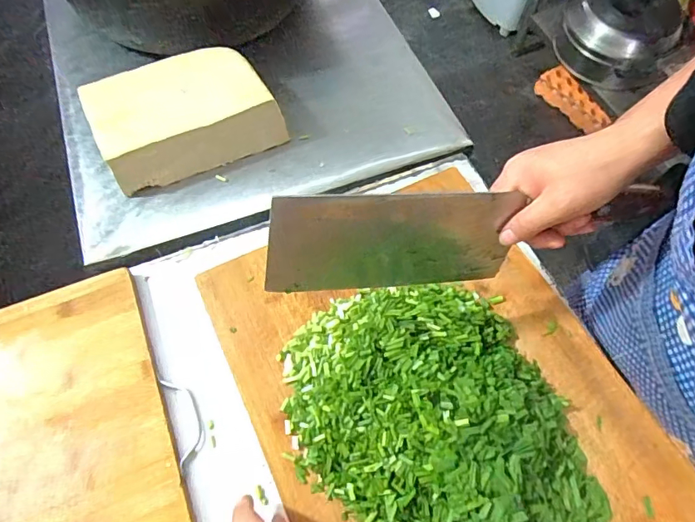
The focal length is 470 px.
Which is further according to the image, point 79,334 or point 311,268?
point 79,334

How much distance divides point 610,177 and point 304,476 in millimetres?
338

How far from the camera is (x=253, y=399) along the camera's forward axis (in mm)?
438

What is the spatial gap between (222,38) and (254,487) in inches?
22.66

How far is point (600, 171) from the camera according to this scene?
0.327m

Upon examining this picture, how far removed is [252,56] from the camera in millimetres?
659

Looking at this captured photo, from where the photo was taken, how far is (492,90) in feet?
6.165

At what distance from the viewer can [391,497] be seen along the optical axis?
38.0 centimetres

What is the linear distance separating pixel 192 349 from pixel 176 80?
32.3cm

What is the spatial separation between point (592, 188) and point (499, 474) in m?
0.226

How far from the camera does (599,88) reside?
1.470 m

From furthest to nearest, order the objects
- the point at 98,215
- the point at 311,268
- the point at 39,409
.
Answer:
the point at 98,215, the point at 39,409, the point at 311,268

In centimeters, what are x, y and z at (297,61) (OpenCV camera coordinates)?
(-7.1, -28.1, 66.2)

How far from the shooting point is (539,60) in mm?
1826

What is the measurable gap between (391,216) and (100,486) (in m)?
0.337

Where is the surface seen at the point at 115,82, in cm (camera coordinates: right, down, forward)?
(-27.4, -21.1, 55.6)

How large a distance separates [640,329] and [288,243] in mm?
309

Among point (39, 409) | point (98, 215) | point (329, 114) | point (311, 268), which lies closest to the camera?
point (311, 268)

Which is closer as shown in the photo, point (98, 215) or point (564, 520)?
point (564, 520)

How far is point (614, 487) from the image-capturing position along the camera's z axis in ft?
1.329

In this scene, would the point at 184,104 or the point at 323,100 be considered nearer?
the point at 184,104

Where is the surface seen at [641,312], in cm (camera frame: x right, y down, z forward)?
(25.3, 4.4, 40.4)

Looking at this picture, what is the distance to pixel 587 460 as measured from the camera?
1.364 ft
